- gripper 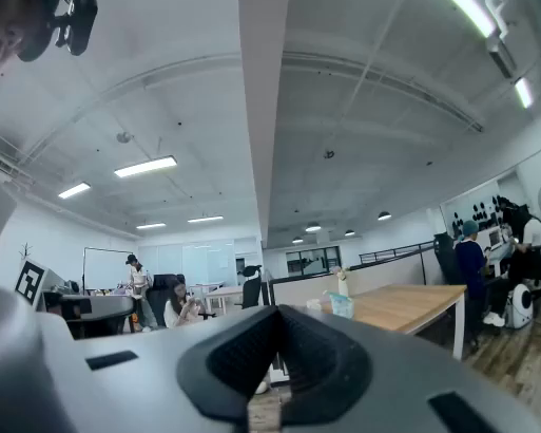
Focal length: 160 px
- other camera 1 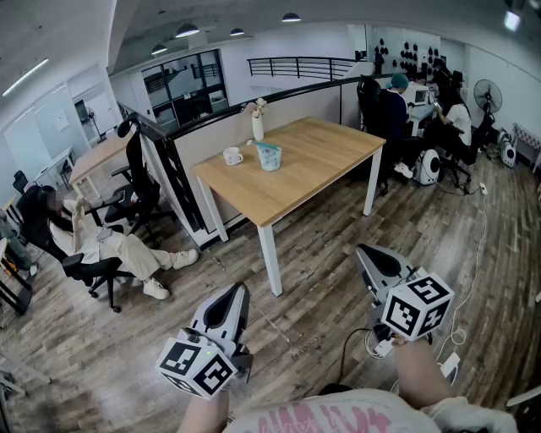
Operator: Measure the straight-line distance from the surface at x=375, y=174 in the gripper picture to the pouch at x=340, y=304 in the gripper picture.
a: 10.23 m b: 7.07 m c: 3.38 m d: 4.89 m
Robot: d: 4.89 m
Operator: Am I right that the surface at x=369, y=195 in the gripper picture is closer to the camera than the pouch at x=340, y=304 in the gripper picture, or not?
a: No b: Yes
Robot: a: No
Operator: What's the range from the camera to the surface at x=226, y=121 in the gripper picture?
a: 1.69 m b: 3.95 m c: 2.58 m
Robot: c: 2.58 m
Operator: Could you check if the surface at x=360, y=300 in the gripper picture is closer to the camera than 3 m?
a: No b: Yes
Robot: b: Yes
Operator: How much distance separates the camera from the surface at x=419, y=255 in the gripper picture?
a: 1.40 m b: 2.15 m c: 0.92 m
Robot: a: 1.40 m
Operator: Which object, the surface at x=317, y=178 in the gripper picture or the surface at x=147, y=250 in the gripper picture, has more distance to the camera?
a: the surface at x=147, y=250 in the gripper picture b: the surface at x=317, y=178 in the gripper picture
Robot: a: the surface at x=147, y=250 in the gripper picture
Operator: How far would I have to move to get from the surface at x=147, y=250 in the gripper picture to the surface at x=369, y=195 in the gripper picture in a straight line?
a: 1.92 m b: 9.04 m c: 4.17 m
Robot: b: 9.04 m
